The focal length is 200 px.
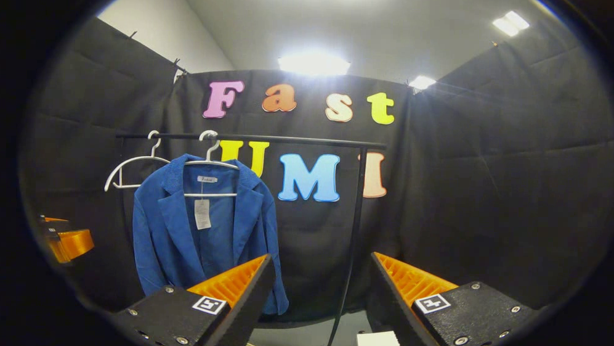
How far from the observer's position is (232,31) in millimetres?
1901

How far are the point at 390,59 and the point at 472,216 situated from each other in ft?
9.713

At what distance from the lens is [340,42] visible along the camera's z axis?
220.3 centimetres

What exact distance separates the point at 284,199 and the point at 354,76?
1.032 metres

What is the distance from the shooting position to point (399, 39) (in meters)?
1.886

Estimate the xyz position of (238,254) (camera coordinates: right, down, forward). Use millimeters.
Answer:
(-195, 257, 487)

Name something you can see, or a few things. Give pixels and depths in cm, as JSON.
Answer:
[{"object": "blue jacket", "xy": [198, 230], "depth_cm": 45.8}]

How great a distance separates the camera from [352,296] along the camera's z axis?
1109mm

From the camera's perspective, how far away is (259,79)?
1.172 metres

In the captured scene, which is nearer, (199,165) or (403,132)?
(199,165)

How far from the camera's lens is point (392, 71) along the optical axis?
2.747 meters

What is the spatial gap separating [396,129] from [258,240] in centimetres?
108.5

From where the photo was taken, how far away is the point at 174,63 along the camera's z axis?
1016mm

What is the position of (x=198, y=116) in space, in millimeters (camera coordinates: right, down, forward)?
(-736, -416, 1135)

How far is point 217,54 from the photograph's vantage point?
7.849 feet

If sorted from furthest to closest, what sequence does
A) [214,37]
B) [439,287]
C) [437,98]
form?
[214,37] > [437,98] > [439,287]

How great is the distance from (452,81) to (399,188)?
2.627 feet

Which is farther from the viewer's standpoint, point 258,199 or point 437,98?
point 437,98
